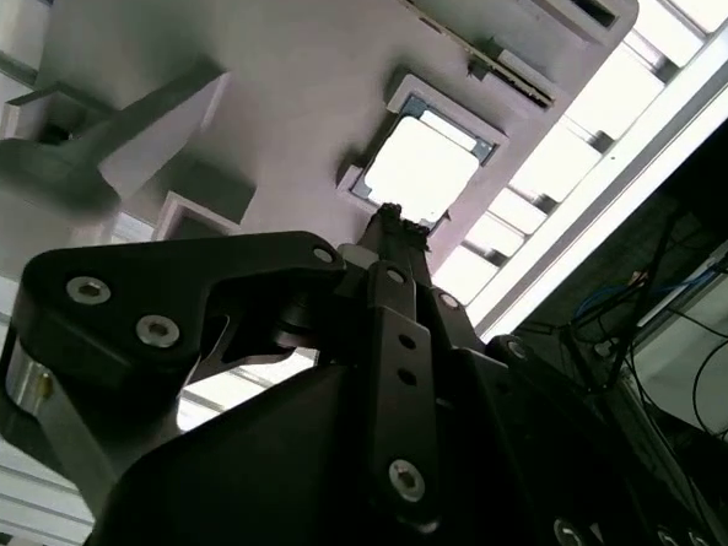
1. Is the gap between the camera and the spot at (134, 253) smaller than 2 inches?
no
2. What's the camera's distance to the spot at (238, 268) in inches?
3.8
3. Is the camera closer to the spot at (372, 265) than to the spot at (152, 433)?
no
